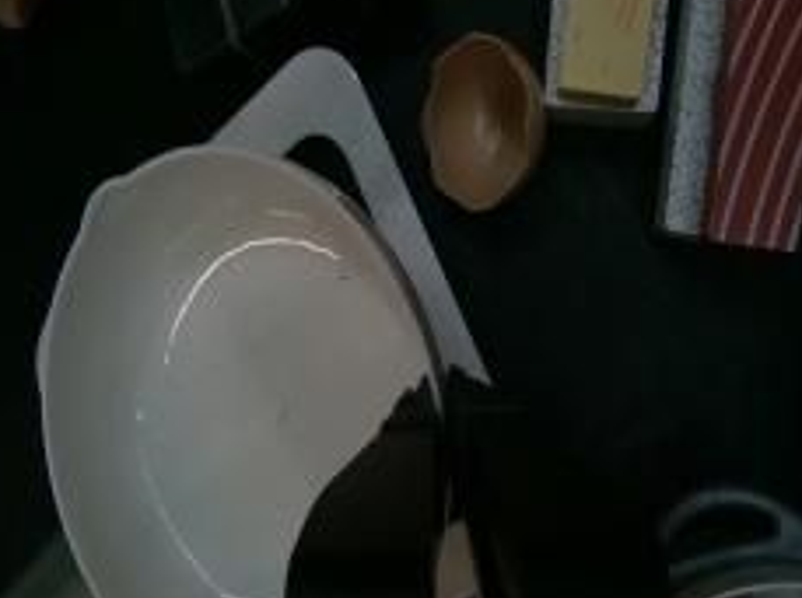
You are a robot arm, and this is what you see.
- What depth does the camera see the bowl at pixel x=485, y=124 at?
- Approx. 18.9 cm
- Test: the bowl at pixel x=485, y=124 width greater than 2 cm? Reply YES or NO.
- YES
